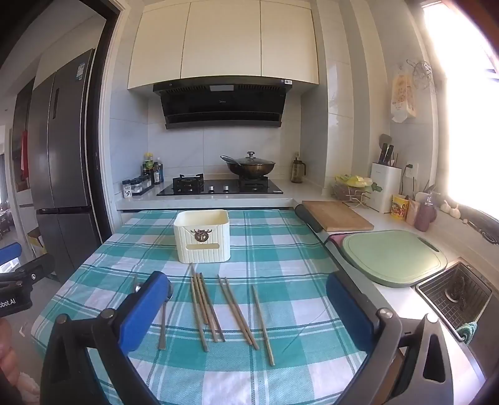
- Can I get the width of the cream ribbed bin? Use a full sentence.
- Width-wise, the cream ribbed bin comes in at 15.8 centimetres.
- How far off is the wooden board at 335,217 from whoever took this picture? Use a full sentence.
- Along the camera's viewing axis, the wooden board at 335,217 is 70.4 centimetres out.
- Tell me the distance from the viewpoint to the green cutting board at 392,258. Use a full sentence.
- The green cutting board at 392,258 appears at a camera distance of 42.7 centimetres.
